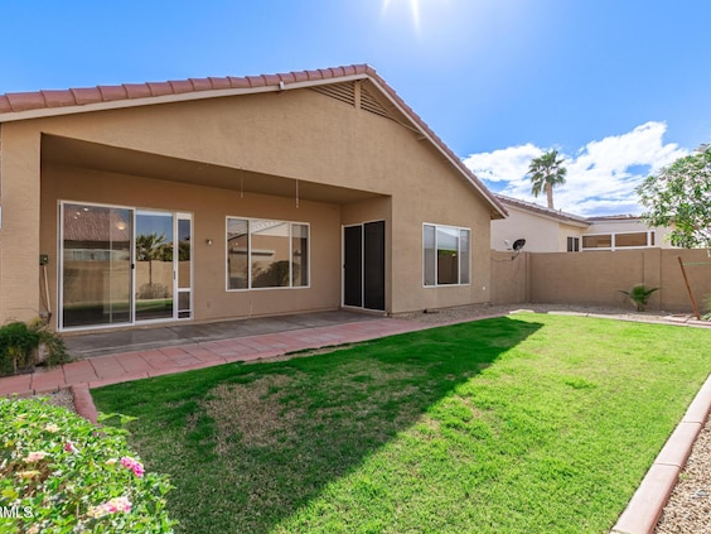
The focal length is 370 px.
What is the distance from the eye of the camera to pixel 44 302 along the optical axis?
7303 millimetres

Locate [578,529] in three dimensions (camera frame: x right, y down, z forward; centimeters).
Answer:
(134, 158, 228)

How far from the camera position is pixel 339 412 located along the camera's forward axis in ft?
12.9

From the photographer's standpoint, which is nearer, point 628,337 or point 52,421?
point 52,421

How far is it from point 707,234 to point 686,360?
6336mm

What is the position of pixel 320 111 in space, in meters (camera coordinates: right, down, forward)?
(-0.83, -3.64, 8.73)

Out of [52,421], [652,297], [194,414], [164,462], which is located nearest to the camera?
[52,421]

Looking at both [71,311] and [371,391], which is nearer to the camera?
[371,391]

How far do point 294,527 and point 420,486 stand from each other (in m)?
0.93

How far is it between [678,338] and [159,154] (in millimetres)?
10650

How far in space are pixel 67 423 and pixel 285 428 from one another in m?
2.03

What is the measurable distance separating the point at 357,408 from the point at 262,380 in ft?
4.90

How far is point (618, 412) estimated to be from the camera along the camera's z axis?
159 inches

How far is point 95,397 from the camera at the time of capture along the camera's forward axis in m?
4.27

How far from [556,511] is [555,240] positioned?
19.9 metres

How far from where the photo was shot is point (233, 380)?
485 centimetres

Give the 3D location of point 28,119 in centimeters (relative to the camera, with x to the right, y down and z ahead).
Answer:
(-473, -213, 527)

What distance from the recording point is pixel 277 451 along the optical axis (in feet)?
10.3

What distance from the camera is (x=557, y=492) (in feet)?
8.62

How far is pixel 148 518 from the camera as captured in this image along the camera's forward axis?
1.28 m

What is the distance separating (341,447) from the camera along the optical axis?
320 cm

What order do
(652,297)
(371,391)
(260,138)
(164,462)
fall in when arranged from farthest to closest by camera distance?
(652,297) > (260,138) > (371,391) > (164,462)

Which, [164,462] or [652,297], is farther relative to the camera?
[652,297]
